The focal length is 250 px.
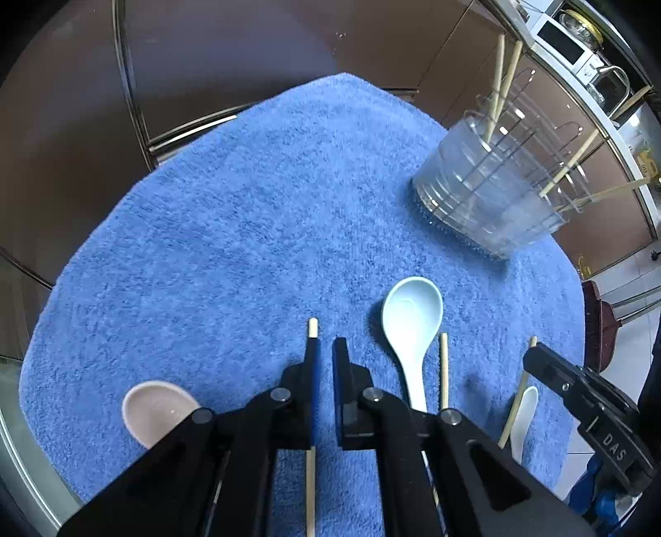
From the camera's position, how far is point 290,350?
0.153 m

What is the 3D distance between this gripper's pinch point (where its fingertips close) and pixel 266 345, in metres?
0.043

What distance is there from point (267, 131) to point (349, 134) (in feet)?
0.291

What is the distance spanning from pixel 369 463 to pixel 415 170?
27.8cm

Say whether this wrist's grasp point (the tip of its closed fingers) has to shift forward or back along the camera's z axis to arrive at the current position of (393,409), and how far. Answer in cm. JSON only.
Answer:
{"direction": "back", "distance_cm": 5.9}

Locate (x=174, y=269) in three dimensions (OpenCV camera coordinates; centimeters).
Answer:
(-10.3, -0.5, 15.0)

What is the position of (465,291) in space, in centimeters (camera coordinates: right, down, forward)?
(12.7, 1.2, 20.8)

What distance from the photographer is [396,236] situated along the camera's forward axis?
0.207 m

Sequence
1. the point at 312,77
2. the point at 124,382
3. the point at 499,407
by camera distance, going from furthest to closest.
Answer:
the point at 312,77 → the point at 499,407 → the point at 124,382

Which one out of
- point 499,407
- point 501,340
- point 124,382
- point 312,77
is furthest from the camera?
point 312,77

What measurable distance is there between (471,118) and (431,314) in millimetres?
158

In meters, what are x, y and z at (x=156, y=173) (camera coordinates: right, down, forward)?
(-0.144, -0.088, 0.165)

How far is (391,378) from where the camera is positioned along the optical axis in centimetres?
16.3

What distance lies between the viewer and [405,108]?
0.305 m

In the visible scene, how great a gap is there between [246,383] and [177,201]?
141 mm

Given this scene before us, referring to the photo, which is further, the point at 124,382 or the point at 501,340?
the point at 501,340

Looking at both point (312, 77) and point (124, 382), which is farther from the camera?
point (312, 77)

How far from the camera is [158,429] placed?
9.7 centimetres

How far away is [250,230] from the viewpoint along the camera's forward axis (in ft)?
0.570

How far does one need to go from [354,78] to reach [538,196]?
0.316 meters

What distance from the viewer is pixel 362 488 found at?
0.128 meters

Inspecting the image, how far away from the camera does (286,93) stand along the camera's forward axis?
0.247m

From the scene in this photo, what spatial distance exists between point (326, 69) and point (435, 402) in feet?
1.406

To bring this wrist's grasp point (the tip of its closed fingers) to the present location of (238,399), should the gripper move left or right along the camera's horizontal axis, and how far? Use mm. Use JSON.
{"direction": "left", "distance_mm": 53}

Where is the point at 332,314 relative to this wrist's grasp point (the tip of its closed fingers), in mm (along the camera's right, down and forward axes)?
(4, -10, 39)

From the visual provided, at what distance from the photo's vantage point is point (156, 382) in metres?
0.101

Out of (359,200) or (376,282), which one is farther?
(359,200)
